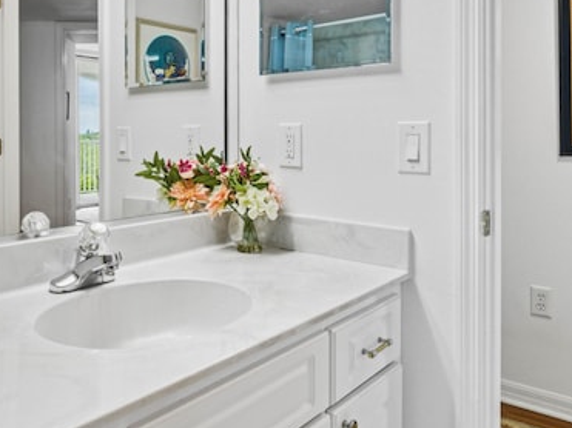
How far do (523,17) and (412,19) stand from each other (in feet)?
4.27

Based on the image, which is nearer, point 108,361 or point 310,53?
point 108,361

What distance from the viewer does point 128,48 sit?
4.86ft

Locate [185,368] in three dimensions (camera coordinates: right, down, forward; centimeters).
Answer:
(-14, 21, 77)

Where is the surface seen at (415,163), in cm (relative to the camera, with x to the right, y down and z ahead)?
(30, -12, 138)

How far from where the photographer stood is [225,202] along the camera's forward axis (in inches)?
59.1

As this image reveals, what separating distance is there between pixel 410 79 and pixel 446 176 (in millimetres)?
248

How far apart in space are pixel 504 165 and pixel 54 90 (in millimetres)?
1934

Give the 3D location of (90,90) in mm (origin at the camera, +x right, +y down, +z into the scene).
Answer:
(-485, -307, 1364)

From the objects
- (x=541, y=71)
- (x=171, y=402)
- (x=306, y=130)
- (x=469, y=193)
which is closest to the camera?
(x=171, y=402)

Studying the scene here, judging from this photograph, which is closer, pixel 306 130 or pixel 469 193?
pixel 469 193

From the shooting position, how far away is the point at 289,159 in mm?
1592

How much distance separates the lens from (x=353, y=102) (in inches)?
57.8

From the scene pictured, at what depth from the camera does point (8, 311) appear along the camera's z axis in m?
0.99

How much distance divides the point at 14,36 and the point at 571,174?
212cm

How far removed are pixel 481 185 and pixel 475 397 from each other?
1.60 feet

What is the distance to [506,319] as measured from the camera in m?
2.57

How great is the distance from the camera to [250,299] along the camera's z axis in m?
1.15

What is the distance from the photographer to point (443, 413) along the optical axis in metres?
1.39

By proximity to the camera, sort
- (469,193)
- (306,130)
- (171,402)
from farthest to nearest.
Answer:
(306,130), (469,193), (171,402)

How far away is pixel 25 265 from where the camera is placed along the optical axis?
1139 mm

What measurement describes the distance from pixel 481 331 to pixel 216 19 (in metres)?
1.12

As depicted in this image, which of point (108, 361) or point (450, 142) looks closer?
point (108, 361)
